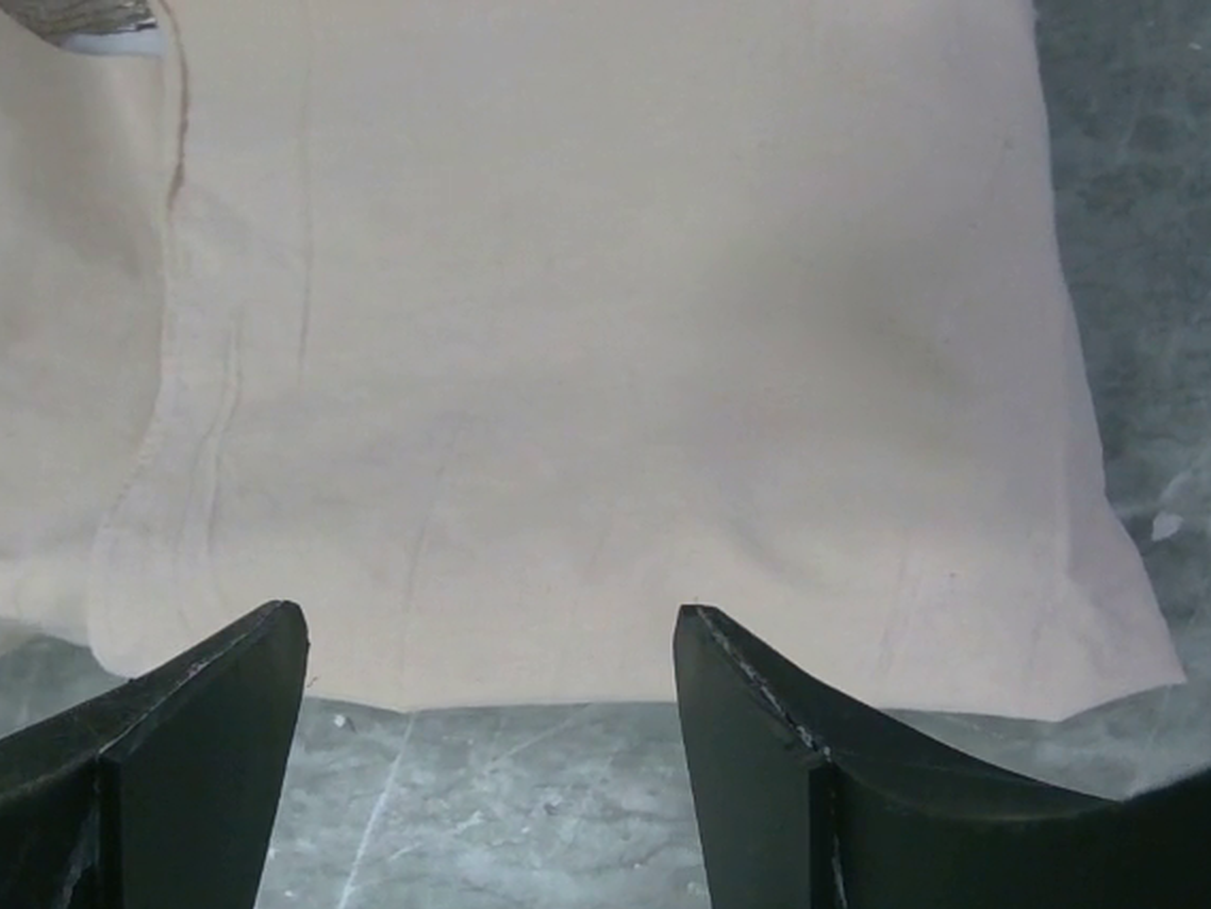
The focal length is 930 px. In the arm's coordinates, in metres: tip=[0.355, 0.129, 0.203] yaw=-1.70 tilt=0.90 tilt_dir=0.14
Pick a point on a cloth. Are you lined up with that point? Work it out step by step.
Cloth: at (567, 341)
Spot straight below the gripper: (640, 567)
Gap right in the picture ≈ -0.029 m
Gap up in the picture ≈ 0.069 m
Picture right, in the arm's axes = (cos(yaw), sin(yaw)) = (cos(-1.70), sin(-1.70)) = (-0.129, -0.992)
Picture up, in the arm's axes = (-sin(yaw), cos(yaw)) = (0.992, -0.129)
Move = gap right × picture right + gap up × picture up = -0.029 × (-0.129, -0.992) + 0.069 × (0.992, -0.129) = (0.072, 0.020) m
Goal = tip + move = (0.355, 0.129) + (0.072, 0.020) = (0.427, 0.149) m
Distance to move = √(0.072² + 0.020²) = 0.075 m
Lined up (within 0.02 m)? 0.075 ≥ 0.02, so no
